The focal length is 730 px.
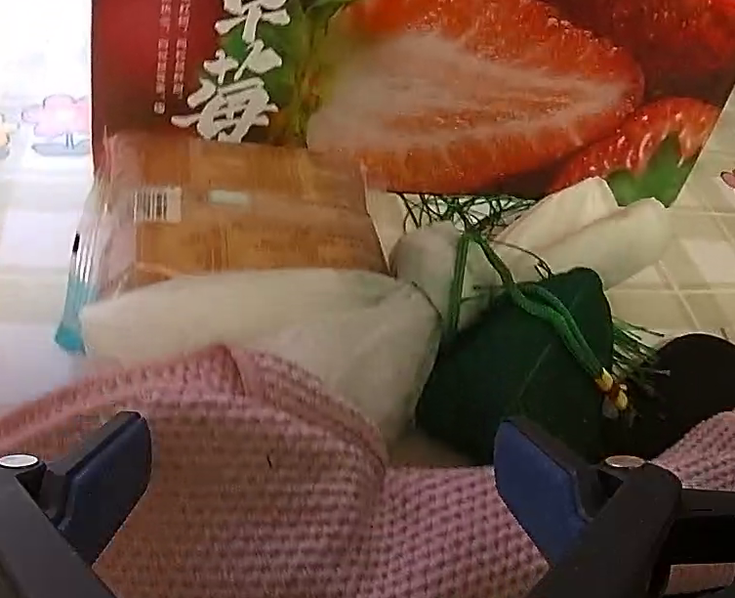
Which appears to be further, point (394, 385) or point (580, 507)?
point (394, 385)

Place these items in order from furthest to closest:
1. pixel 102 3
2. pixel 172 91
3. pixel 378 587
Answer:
pixel 172 91 > pixel 102 3 > pixel 378 587

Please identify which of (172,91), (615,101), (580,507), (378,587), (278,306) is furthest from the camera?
(615,101)

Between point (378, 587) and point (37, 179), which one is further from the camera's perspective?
point (37, 179)

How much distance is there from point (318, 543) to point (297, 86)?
184 mm

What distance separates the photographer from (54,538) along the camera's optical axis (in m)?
0.076

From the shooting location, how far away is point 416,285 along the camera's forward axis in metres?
0.228

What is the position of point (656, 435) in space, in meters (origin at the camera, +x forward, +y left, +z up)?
(0.255, -0.108, -0.051)

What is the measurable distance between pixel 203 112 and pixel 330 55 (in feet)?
0.184

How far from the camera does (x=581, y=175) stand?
350 millimetres

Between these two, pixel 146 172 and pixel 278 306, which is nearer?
pixel 278 306

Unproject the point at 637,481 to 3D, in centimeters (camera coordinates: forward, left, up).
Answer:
(9.6, -3.8, -2.6)

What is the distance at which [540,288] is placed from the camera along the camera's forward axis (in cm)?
22.9

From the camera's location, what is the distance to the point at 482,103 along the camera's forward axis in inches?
12.04

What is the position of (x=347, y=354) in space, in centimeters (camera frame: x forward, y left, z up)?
(20.3, 0.5, -1.5)

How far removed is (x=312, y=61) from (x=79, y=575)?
23.8 cm

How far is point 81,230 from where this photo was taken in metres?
0.235

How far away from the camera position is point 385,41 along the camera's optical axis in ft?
0.898

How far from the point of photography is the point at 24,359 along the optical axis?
8.97 inches

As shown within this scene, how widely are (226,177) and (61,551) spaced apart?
7.63 inches

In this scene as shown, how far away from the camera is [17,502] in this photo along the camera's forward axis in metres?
0.083

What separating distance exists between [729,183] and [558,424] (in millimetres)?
292

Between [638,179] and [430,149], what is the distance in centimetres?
12.2
